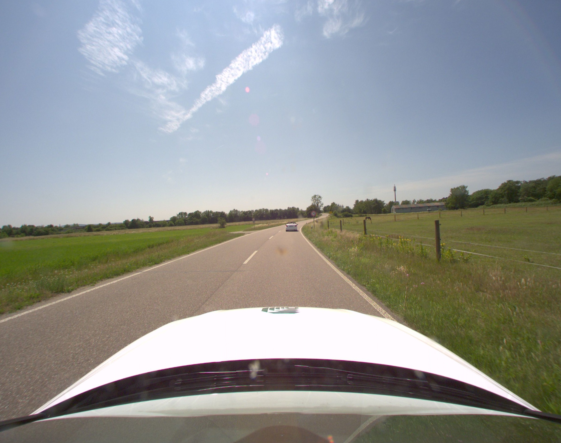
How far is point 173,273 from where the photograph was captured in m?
6.97

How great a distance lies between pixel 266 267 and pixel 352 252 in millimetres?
2970

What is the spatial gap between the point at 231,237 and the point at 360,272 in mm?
17626

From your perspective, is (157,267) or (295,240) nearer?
(157,267)

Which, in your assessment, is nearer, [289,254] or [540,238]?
[289,254]

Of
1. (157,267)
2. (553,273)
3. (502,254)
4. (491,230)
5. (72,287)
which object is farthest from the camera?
(491,230)

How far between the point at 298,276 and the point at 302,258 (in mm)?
3215

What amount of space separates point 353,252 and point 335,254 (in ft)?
2.63

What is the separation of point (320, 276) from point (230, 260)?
13.7 feet

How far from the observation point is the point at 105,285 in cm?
582

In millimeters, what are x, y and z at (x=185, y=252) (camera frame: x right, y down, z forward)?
(-4951, 1584, 11611)

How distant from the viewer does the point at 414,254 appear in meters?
7.89

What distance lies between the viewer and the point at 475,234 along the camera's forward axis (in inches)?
670

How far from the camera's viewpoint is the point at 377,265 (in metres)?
6.71

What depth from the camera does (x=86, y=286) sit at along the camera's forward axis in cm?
565

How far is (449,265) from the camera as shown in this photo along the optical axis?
6253 millimetres

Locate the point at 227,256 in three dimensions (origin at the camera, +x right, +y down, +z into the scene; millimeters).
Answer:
(-2464, 1617, 10363)

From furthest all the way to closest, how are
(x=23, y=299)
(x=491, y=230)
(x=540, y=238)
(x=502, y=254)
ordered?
(x=491, y=230), (x=540, y=238), (x=502, y=254), (x=23, y=299)

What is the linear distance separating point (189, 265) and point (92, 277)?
279 cm

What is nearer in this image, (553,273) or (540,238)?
(553,273)

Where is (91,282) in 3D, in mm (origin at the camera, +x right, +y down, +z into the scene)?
(-5016, 1601, 5931)

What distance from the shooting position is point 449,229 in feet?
71.6

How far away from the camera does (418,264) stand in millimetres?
6779
